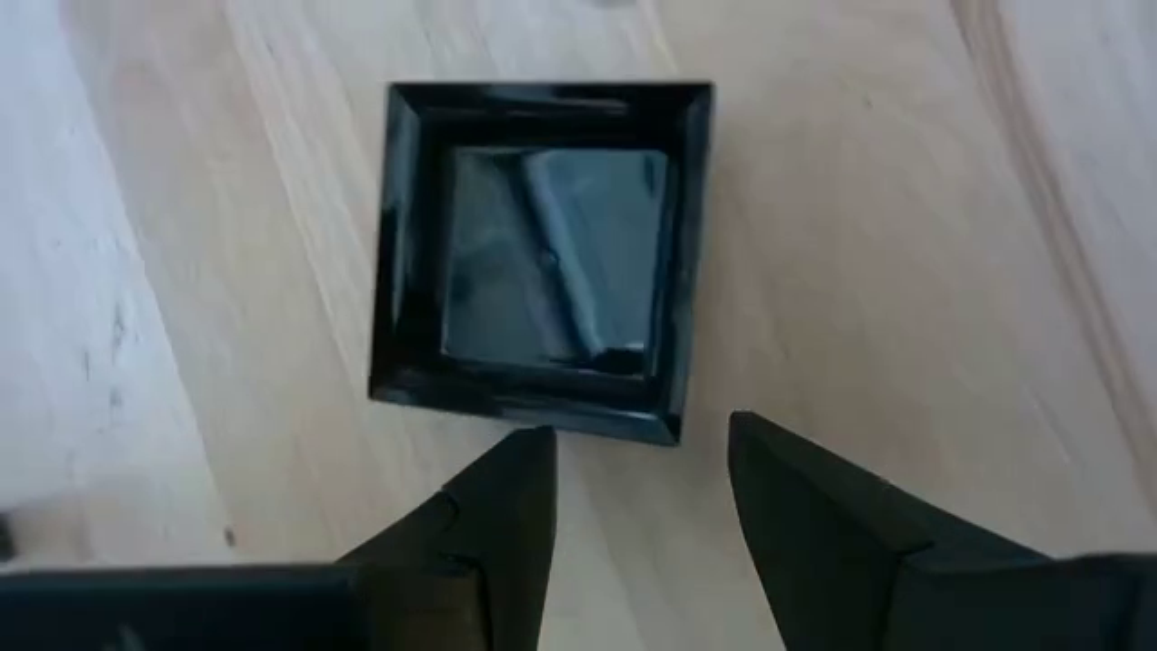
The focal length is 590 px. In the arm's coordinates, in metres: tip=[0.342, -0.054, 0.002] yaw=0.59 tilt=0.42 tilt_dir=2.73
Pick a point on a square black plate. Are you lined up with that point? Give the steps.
Square black plate: at (541, 254)
Where the gripper would land: (637, 433)
Error right in the picture ≈ -0.017 m
Error up in the picture ≈ 0.034 m
Picture right, in the arm's axes = (cos(yaw), sin(yaw)) = (cos(0.59), sin(0.59)) = (0.831, 0.556)
Picture up, in the arm's axes = (-sin(yaw), cos(yaw)) = (-0.556, 0.831)
Move = error right * picture right + error up * picture up = -0.017 * (0.831, 0.556) + 0.034 * (-0.556, 0.831) = (-0.033, 0.019) m
Target = tip + move = (0.342, -0.054) + (-0.033, 0.019) = (0.309, -0.035) m
Length of the move = sqrt((-0.033)^2 + 0.019^2) = 0.038 m
Lined up (within 0.02 m)? 0.038 >= 0.02, so no
